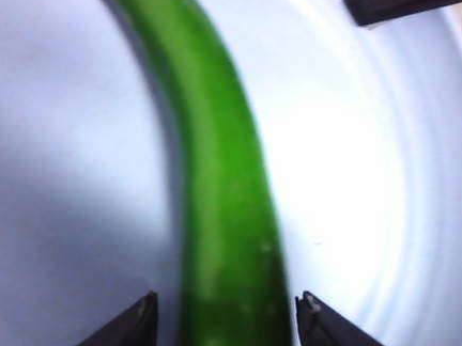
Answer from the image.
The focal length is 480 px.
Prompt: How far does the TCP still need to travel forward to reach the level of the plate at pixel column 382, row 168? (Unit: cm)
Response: 8.1

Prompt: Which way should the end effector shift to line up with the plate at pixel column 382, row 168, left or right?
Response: right

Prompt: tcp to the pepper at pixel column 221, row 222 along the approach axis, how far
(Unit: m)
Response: 0.055

